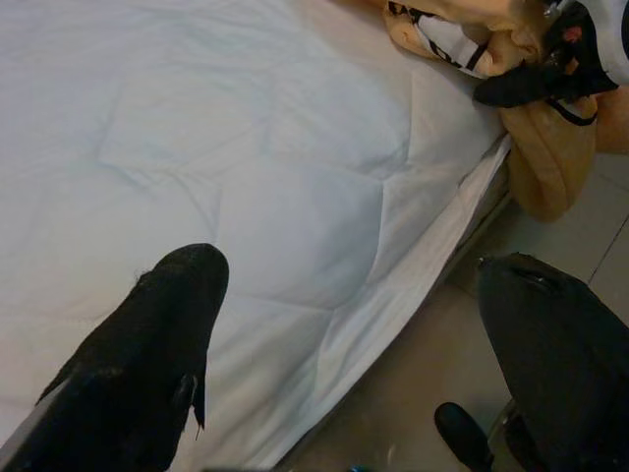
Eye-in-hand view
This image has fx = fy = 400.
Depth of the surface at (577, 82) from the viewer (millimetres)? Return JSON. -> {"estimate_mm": 283}
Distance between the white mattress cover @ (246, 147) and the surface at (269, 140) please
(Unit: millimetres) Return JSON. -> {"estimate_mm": 19}
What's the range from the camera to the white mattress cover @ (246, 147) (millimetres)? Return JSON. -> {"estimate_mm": 296}
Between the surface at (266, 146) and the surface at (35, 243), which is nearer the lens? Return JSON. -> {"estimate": "surface at (35, 243)"}
